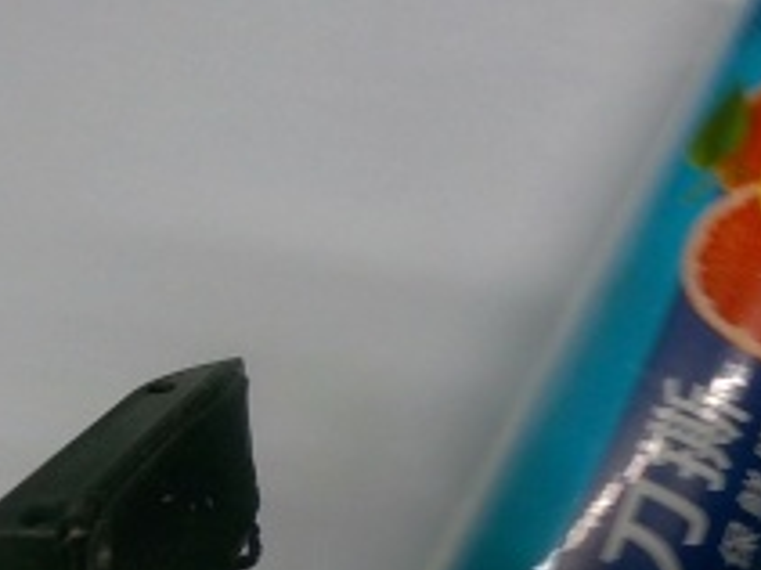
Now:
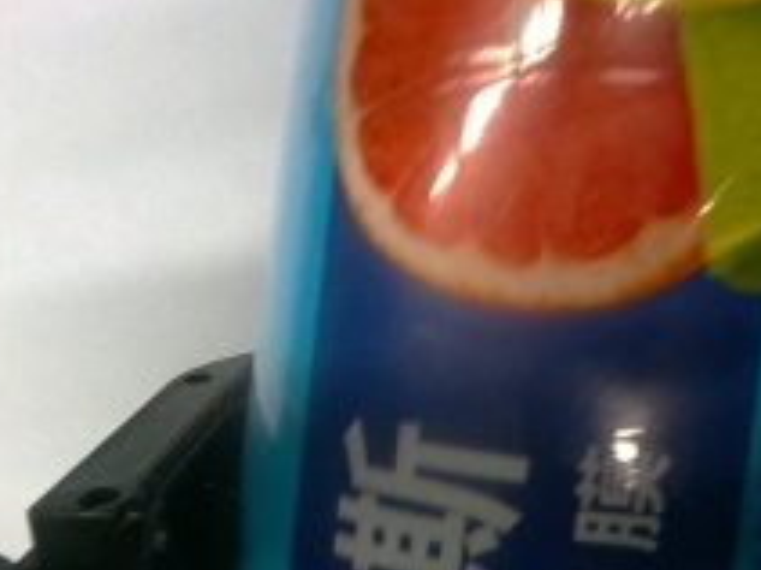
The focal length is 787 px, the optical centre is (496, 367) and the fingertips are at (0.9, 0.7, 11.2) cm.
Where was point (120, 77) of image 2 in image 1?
[413, 228]
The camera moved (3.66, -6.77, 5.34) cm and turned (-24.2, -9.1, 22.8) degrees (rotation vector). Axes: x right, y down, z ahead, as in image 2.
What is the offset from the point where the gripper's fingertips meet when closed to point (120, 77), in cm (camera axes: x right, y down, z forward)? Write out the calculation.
Match in image 1: (413, 228)
Lens distortion: small
With the camera's turn undone = (413, 228) rotated by (24.2, 9.1, -22.8) degrees = (405, -126)
Disparity in x = 405 - 120 = 285 px
Pixels from centre = 405 - 496 = -91 px
Depth = (focal length × move right - pixels from centre × move ahead) / disparity = (787 × 3.66 - (-91) × 5.34) / 285 = (2880.42 - (-485.94)) / 285 = 3366.36 / 285 = 11.8 cm
Right of the camera = (x - centre x) × depth / focal length = (120 - 496) × 11.8 / 787 = -5.6 cm
Down from the camera = (y - centre y) × depth / focal length = (77 - 367) × 11.8 / 787 = -4.3 cm
From the fingertips = (right, down, depth) - fingertips = (-5.6, -4.3, 11.8) - (0.9, 0.7, 11.2) = (-6.5, -5.0, 0.6) cm
Is that point where the fingertips would close? no
